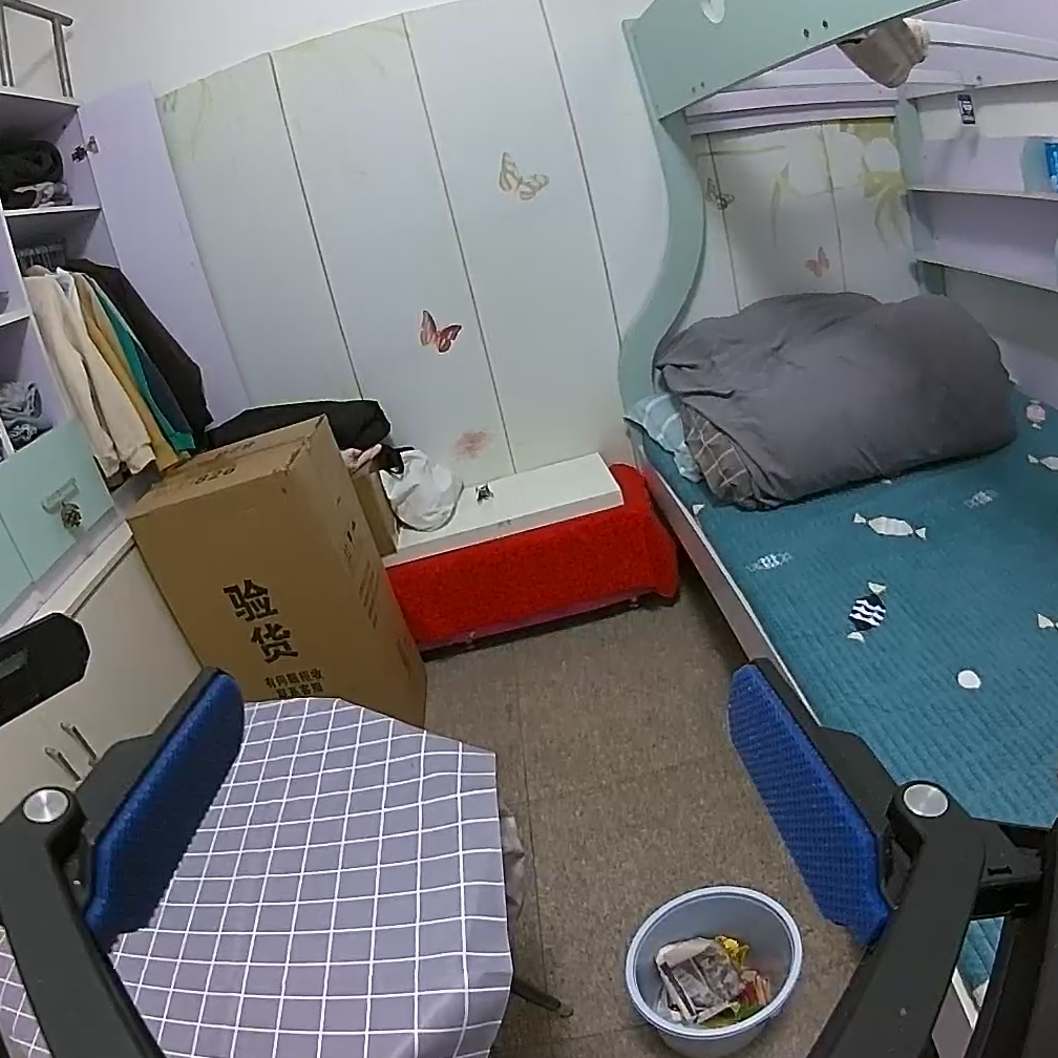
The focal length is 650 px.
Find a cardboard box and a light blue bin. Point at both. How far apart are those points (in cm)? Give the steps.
Cardboard box: at (375, 504), depth ≈ 171.1 cm
Light blue bin: at (736, 911), depth ≈ 76.0 cm
Gap across the image ≈ 89.0 cm
Depth gap = 171.1 - 76.0 = 95.1 cm
Straight-line distance = √(gap across the image² + depth gap²) = √(89.0² + 95.1²) = 130.2 cm
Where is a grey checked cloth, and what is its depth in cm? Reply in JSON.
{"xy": [322, 964], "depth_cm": 40.5}
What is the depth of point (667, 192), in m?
1.697
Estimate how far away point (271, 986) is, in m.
0.387
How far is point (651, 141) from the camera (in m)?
1.644
